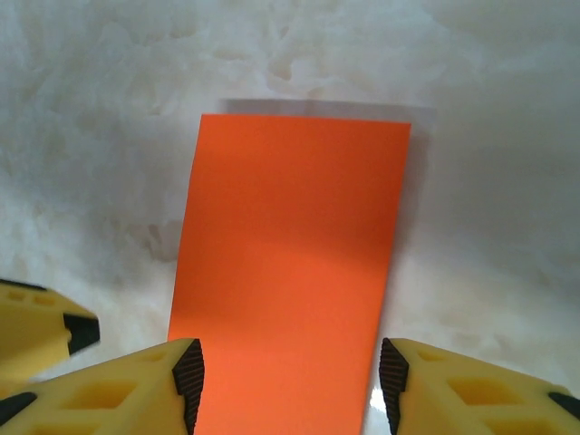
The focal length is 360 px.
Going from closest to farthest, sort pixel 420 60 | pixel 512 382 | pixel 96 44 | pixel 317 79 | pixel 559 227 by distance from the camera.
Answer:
pixel 512 382, pixel 559 227, pixel 420 60, pixel 317 79, pixel 96 44

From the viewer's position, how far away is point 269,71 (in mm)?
169

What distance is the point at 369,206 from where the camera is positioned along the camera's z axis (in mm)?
139

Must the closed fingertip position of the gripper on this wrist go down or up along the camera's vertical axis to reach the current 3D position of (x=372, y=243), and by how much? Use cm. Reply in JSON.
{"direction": "up", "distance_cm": 2.7}

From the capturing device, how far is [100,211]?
23.6cm

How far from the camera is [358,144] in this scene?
140 millimetres

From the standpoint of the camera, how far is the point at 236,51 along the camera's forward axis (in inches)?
7.03

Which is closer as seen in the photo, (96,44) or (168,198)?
(168,198)

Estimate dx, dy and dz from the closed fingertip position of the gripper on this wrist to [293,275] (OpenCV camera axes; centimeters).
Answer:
(0.1, -1.3, 5.8)

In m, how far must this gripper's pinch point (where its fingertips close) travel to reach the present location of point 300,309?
0.057

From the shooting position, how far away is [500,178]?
124 mm

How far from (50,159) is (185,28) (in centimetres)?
15.3

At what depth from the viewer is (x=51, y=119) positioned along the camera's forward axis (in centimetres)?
26.3

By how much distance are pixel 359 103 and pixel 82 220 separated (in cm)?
20.4

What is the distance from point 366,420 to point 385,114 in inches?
5.01

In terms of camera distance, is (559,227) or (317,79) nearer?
(559,227)

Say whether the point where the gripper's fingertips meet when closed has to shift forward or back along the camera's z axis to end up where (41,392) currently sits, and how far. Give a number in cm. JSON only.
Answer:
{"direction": "back", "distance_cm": 2.7}

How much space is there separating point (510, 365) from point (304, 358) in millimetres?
76

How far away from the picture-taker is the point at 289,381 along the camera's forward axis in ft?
0.503

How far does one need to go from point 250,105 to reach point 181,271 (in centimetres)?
8.7

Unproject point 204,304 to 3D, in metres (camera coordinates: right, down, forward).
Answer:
(-0.041, 0.040, 0.169)

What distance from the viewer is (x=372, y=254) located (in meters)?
0.139

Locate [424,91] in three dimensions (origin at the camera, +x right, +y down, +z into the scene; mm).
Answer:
(51, -50, 135)

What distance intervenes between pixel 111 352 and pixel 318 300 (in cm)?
16.4

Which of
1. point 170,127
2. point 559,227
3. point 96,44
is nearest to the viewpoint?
point 559,227

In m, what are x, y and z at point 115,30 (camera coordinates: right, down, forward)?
(-0.111, -0.122, 0.225)

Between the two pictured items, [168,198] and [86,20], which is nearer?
[168,198]
